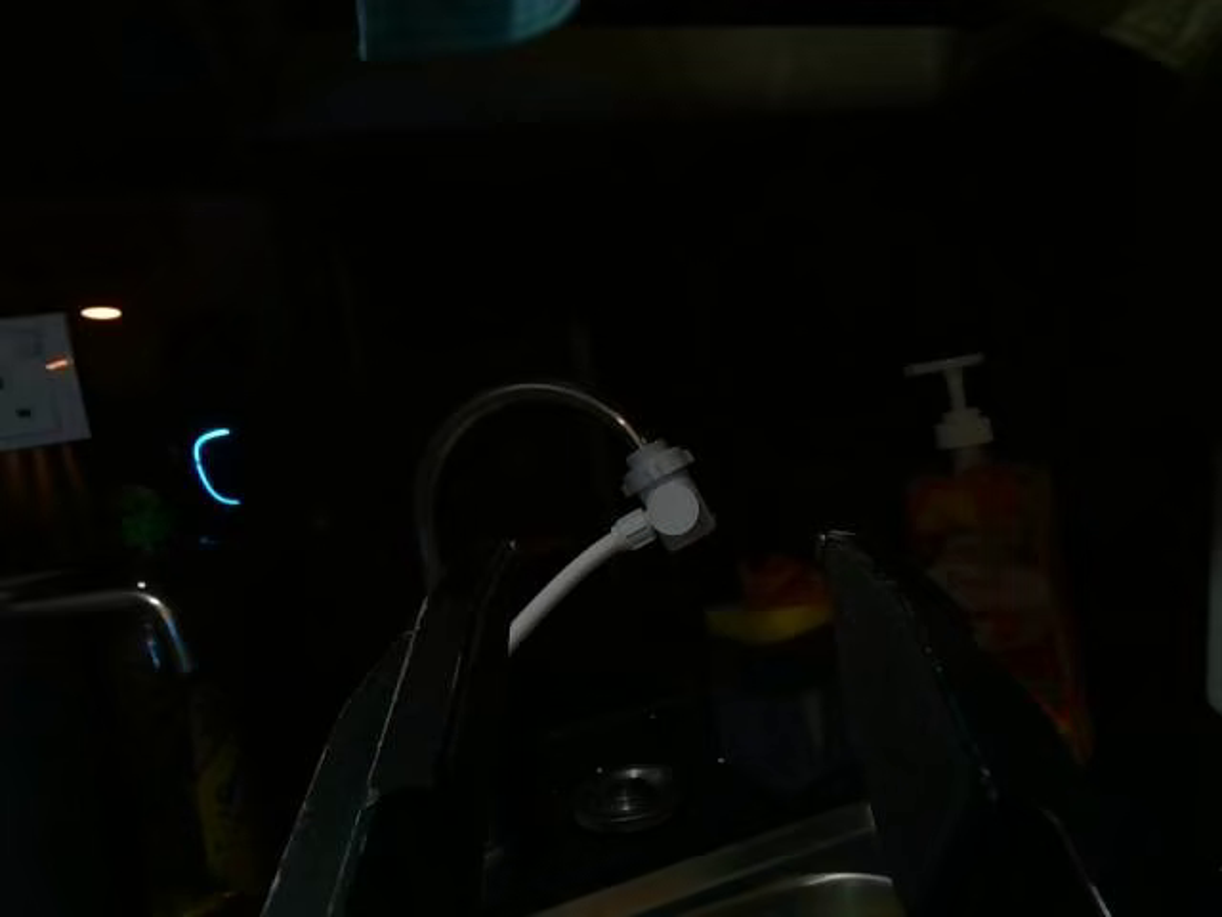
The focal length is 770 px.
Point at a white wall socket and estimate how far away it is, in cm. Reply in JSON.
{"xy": [41, 386], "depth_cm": 48.8}
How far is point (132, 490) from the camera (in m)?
0.487
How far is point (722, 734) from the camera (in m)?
0.567
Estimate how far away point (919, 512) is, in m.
0.515
